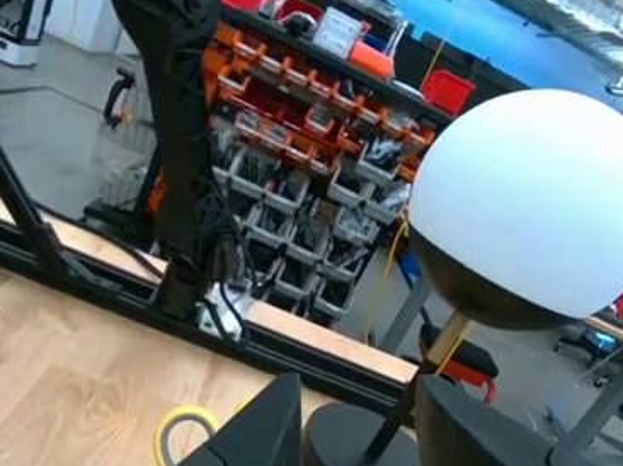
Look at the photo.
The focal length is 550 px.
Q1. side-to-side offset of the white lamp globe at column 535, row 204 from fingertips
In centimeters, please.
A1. Right by 15.9 centimeters.

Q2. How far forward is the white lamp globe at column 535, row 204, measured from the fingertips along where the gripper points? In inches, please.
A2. 11.9 inches.

